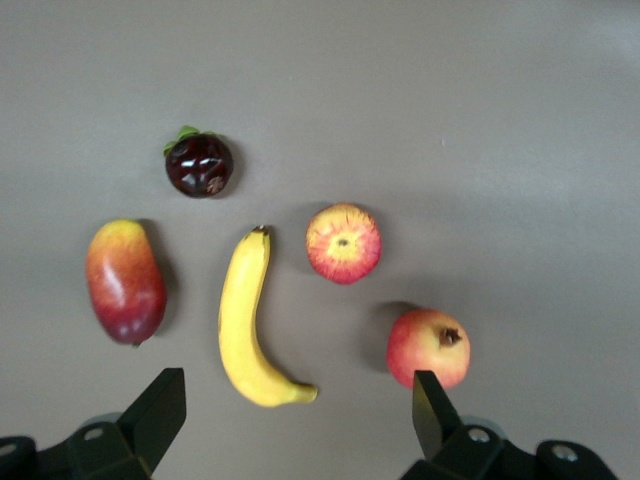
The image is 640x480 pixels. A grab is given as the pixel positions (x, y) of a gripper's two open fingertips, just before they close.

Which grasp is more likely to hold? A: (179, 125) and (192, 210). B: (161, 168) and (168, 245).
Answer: A

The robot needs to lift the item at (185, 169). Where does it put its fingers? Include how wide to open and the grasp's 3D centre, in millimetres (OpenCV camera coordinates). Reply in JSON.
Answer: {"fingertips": [[199, 208], [212, 124]], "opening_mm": 81, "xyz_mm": [-112, -74, 371]}

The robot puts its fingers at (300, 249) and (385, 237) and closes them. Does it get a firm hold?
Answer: Yes

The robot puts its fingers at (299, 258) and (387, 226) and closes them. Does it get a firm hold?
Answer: Yes

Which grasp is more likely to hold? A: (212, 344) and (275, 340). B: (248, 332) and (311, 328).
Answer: A

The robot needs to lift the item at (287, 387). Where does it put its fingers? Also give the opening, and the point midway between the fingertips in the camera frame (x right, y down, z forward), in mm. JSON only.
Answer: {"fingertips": [[213, 335], [268, 321]], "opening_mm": 60, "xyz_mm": [-85, 88, 403]}

